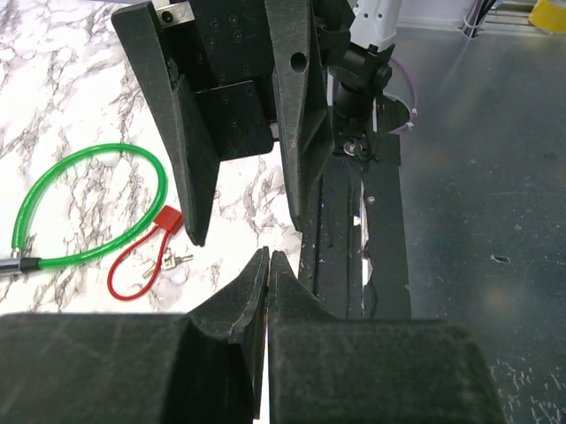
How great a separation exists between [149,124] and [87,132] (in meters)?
0.102

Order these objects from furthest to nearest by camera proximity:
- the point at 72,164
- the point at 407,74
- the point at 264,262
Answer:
the point at 407,74 → the point at 72,164 → the point at 264,262

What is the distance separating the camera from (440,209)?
52.3cm

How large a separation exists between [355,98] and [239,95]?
0.394m

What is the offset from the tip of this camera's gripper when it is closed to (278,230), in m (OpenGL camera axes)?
(-0.004, -0.001, -0.351)

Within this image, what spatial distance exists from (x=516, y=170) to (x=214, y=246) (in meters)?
0.500

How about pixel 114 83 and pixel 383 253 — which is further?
pixel 114 83

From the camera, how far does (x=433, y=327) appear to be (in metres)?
0.032

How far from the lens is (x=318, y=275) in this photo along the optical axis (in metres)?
0.472

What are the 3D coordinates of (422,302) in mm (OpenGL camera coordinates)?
(180, -114, -455)

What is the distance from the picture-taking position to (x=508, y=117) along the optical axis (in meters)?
0.617

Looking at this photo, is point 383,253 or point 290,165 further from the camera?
point 383,253

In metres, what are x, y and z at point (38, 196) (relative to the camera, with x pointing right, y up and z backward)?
(-0.370, 0.030, -0.513)

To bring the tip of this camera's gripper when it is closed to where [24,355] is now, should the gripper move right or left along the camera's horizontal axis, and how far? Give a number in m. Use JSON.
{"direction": "left", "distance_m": 0.017}

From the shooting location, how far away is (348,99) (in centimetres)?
55.8

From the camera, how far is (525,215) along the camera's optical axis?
523 millimetres

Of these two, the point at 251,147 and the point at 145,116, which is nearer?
the point at 251,147

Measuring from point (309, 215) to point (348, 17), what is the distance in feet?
0.892

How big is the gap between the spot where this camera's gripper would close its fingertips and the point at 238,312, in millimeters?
67

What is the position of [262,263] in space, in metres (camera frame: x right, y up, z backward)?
(-0.008, -0.017, -0.125)

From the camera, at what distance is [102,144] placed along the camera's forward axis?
0.564 m

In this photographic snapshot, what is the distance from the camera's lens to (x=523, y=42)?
71.9 centimetres

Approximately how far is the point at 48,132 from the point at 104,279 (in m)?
0.299

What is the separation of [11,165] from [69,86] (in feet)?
0.602

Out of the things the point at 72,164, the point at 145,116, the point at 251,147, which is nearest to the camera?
the point at 251,147

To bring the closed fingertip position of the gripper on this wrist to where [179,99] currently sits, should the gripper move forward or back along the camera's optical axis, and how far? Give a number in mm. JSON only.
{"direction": "forward", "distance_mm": 28}

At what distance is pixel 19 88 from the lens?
0.621 meters
